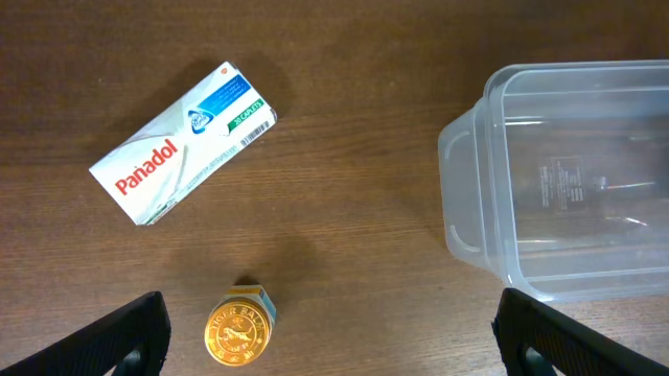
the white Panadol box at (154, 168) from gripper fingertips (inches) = 7.3
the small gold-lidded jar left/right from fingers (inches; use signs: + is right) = -2.2
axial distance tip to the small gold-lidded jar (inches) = 3.1
